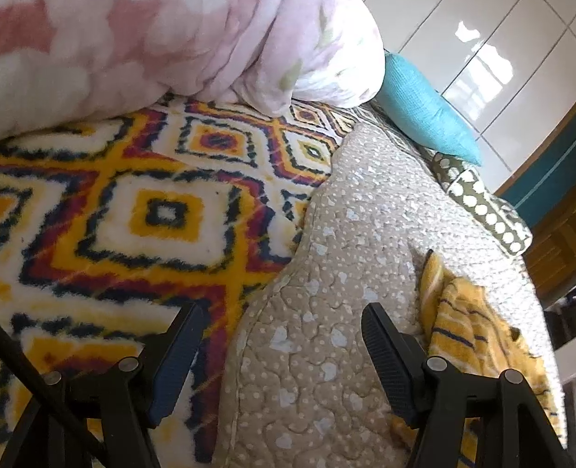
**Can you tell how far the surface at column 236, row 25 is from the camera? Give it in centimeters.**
About 20.1 centimeters.

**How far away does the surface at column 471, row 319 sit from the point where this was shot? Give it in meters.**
That's 0.227 meters.

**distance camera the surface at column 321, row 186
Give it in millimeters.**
Looks like 298 millimeters.

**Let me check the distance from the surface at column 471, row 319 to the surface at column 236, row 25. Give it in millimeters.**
Around 354 millimeters.

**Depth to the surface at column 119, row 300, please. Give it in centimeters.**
Maybe 12.5 centimeters.

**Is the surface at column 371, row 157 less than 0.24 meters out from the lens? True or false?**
False

